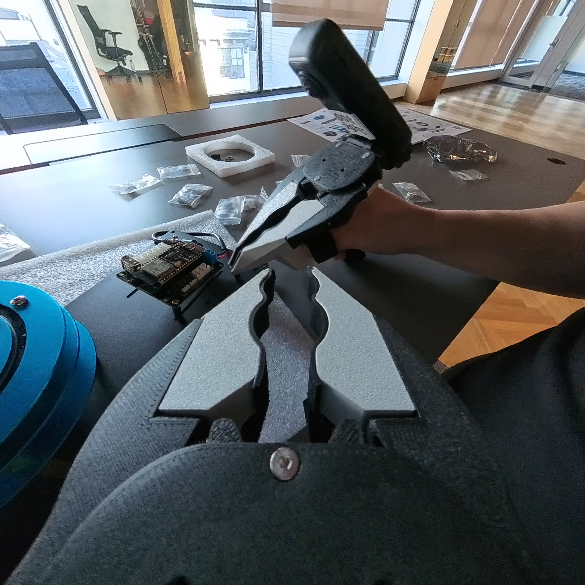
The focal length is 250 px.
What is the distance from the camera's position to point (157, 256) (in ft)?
0.696

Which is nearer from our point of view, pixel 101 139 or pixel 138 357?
pixel 138 357

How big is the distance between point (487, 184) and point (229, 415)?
58.8 cm

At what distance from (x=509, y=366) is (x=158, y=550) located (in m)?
0.250

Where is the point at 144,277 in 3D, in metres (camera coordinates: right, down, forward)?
(-0.117, -0.012, 0.194)

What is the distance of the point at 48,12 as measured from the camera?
6.840ft

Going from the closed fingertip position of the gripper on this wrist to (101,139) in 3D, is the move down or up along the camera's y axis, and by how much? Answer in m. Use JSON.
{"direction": "up", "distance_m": 0.283}

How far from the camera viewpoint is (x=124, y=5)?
192.7 centimetres

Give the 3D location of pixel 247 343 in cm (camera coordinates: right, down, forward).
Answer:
(-1.5, 1.7, 8.4)

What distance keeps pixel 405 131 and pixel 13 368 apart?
0.284 metres

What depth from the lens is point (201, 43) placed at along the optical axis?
9.388 feet

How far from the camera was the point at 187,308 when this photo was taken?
0.218m

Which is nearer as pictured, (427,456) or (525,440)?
(427,456)

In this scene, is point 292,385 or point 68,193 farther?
point 68,193

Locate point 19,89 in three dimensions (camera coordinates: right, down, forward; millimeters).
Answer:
(-1692, -1261, 1522)

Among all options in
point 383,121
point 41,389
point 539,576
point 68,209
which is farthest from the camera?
point 68,209

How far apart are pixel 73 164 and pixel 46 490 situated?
1.555 ft

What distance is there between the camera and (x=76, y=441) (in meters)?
0.149

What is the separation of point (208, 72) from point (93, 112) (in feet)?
4.734

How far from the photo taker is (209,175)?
408 mm

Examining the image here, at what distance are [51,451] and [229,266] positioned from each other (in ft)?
0.545

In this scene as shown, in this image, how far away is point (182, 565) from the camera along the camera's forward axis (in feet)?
0.126

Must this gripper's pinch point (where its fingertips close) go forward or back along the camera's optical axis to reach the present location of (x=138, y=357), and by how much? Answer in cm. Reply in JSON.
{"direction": "forward", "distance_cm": 3.4}

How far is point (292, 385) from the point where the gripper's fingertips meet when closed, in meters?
0.093

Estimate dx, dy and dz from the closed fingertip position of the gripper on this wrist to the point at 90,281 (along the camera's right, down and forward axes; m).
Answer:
(-0.197, 0.004, 0.087)

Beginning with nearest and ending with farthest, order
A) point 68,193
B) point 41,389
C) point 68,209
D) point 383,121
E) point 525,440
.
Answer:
point 41,389 < point 525,440 < point 383,121 < point 68,209 < point 68,193

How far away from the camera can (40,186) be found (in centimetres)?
35.4
